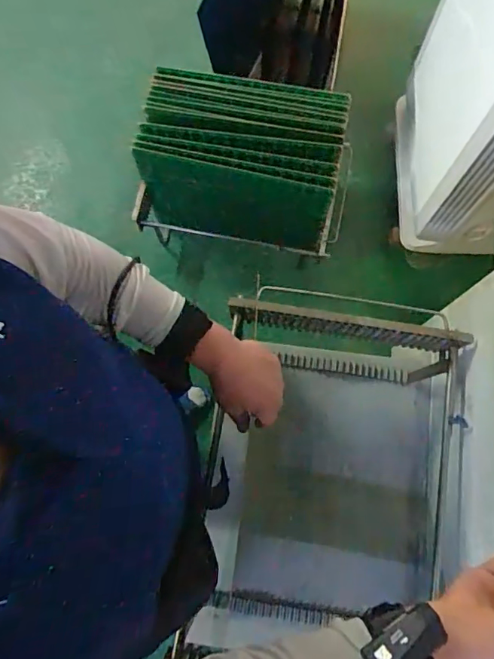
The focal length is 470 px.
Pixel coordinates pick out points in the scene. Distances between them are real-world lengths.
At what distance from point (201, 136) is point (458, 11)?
858mm

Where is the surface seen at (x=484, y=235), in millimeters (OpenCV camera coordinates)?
(725, -286, 1441)

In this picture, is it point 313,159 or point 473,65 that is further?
point 473,65

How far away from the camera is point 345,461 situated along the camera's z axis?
1.009 metres

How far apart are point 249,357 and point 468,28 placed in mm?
1431

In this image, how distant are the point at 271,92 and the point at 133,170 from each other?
2.276ft

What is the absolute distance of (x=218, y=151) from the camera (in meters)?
1.294

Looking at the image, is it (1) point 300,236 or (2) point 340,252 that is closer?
(1) point 300,236

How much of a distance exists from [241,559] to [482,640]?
2.010 ft

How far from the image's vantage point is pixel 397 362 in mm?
1032

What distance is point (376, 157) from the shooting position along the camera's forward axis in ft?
5.565

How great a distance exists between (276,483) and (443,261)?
101.5 cm

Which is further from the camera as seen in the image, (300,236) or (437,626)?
(300,236)

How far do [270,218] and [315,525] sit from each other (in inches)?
33.85

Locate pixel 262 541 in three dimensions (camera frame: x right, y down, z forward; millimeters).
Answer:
(32, 441, 982)

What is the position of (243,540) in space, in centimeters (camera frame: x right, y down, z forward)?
(-0.7, 44.1, 98.5)

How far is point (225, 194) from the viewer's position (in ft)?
4.557

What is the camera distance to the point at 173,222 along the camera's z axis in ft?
5.005

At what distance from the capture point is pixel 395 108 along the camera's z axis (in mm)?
1647

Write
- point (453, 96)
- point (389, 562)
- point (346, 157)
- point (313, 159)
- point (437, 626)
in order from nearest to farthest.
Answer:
point (437, 626) → point (389, 562) → point (313, 159) → point (346, 157) → point (453, 96)

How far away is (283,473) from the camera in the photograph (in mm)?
1025

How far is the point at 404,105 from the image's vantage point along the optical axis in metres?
1.638

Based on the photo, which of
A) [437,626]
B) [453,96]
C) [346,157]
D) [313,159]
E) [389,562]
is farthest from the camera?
[453,96]
